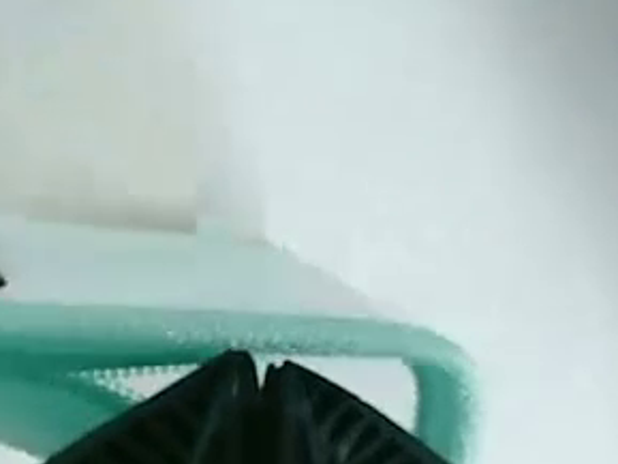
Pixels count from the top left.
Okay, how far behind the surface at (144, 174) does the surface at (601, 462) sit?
about 59 mm
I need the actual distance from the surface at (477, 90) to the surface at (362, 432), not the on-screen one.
about 248 mm
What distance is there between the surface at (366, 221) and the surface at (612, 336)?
about 109 mm
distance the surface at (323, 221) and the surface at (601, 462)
about 141 mm
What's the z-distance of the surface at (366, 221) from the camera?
about 329 mm
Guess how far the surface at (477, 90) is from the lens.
about 347 mm
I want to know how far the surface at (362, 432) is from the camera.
about 117 mm
